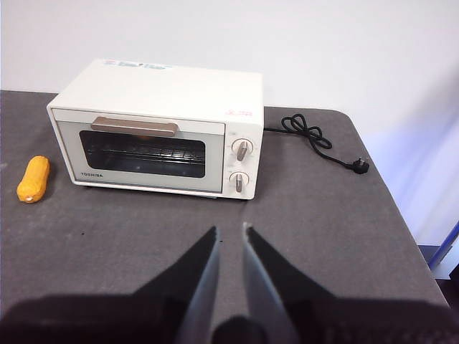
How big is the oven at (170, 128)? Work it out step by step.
Physical size ≈ 35.8 cm
Endpoints: (49, 118), (261, 137)
Apparent size = √((261 - 49)² + (137 - 118)²) = 213 px
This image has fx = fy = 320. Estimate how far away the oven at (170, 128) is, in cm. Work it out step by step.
Distance = focal length · physical size / apparent size = 320 · 35.8 / 213 = 53.8 cm
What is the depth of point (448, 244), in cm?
116.9
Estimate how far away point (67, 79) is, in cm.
95.6
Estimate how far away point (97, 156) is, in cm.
60.9
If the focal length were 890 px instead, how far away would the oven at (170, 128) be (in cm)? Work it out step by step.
Distance = focal length · physical size / apparent size = 890 · 35.8 / 213 = 149.6 cm
